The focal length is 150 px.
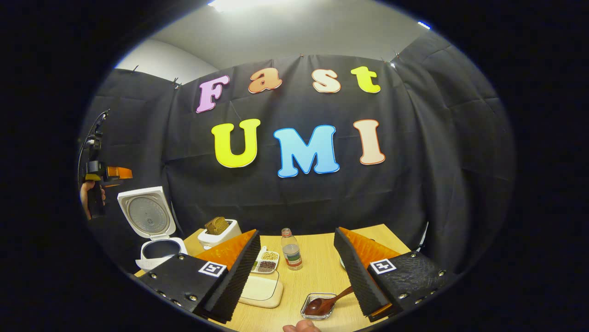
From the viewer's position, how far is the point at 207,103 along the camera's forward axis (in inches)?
31.41

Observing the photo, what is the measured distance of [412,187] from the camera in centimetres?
77.0

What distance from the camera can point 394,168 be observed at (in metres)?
0.80

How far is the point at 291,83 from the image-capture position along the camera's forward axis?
33.99 inches

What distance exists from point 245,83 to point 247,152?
58.7 centimetres

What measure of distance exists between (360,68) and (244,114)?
39.28 inches

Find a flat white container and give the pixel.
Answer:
(260, 291)

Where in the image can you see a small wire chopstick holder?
(317,313)

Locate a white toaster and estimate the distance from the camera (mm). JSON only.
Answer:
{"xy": [220, 233], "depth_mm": 510}

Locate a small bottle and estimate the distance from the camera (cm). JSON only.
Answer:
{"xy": [291, 249], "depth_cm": 43.0}

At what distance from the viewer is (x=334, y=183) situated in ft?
2.73

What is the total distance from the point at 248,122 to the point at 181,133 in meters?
0.50

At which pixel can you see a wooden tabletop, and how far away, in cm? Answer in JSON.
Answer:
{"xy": [317, 272], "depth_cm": 41.8}

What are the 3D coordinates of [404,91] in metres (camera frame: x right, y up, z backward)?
(0.854, 0.691, -0.772)

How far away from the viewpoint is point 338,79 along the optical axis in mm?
857

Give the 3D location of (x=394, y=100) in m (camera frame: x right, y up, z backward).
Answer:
(0.718, 0.563, -0.804)

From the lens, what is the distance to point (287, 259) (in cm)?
43.8

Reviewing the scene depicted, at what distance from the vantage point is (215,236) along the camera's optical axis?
0.47 m

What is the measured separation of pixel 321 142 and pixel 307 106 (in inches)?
11.12
